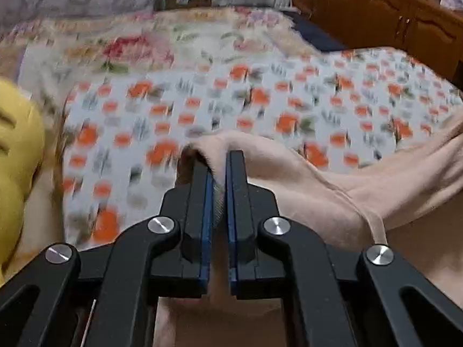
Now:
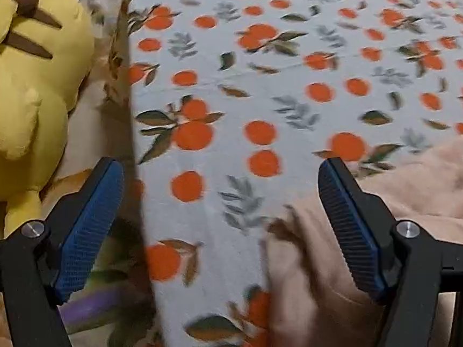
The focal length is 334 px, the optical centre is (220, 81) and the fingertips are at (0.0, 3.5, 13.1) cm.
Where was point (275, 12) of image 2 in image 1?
[181, 127]
